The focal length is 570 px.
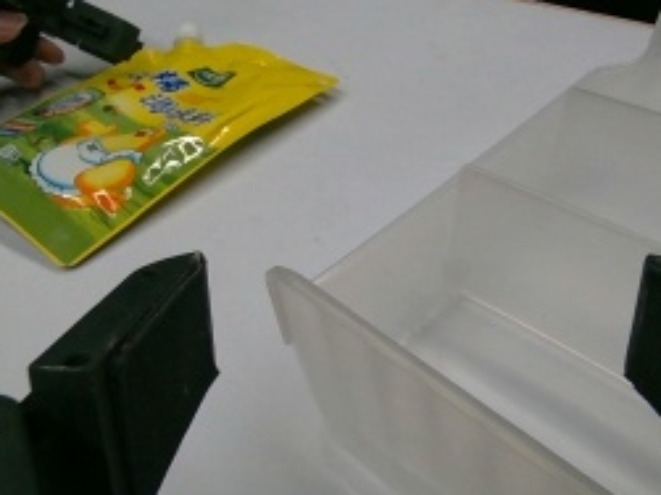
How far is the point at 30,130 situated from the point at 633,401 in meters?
0.34

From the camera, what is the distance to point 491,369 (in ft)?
0.69

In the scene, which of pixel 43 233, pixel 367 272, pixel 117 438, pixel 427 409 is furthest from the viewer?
pixel 43 233

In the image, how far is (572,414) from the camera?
193 mm

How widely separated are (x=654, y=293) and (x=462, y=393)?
0.04 meters

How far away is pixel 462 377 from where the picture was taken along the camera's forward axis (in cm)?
20.8

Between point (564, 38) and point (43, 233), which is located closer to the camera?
point (43, 233)

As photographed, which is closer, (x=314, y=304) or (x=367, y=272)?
(x=314, y=304)

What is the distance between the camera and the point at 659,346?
9.1cm

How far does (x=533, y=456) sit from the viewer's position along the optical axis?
0.09 meters

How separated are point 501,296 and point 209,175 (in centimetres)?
18.3

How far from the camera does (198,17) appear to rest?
1.683 feet

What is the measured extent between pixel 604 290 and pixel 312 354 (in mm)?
106

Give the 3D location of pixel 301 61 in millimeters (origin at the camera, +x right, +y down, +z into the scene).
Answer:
(-20, -135, 425)

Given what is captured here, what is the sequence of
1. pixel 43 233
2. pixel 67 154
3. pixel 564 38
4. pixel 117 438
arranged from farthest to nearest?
1. pixel 564 38
2. pixel 67 154
3. pixel 43 233
4. pixel 117 438

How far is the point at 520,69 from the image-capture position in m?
0.39

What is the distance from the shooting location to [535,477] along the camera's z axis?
0.314 feet

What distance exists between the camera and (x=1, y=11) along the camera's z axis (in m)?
0.37

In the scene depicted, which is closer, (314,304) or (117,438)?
(117,438)

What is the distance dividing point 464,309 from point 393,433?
0.339 feet

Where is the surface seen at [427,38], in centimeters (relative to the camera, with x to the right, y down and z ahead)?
(7.5, -15.9, 43.5)

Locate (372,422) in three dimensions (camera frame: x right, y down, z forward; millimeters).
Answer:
(11, 45, 144)

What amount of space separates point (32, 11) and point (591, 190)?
354mm
